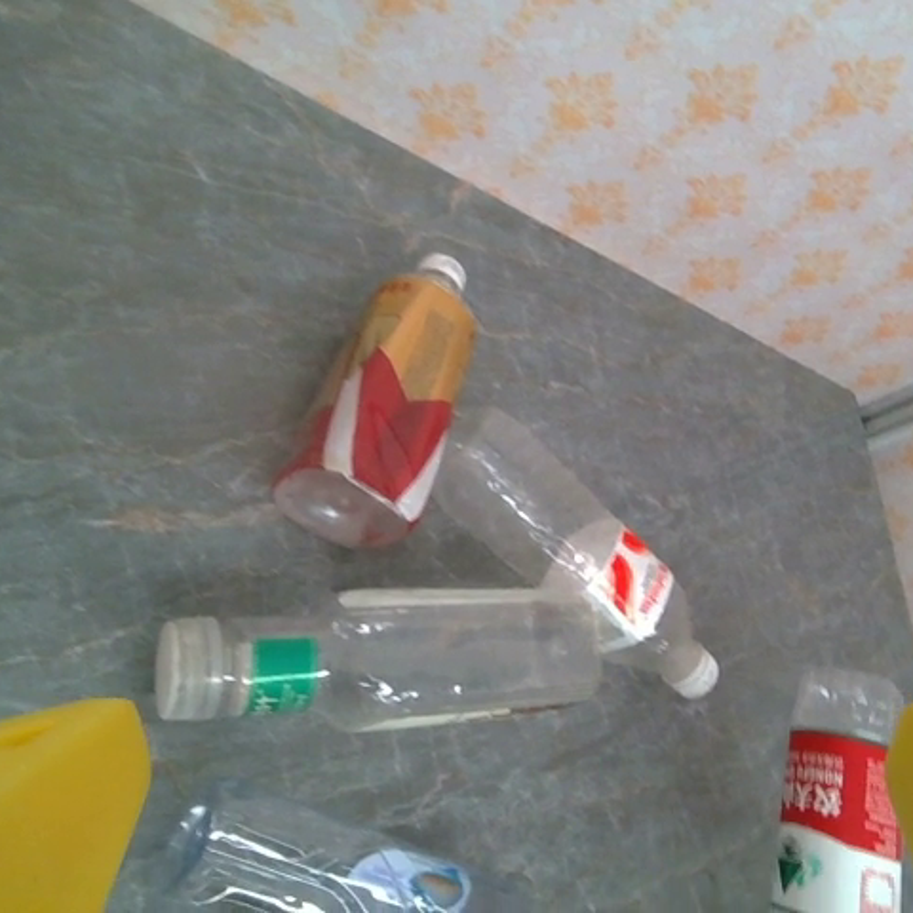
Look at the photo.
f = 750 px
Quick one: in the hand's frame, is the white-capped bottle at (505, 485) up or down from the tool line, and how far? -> Down by 11.7 centimeters
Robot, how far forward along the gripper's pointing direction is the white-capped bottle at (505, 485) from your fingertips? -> Around 28.8 centimeters
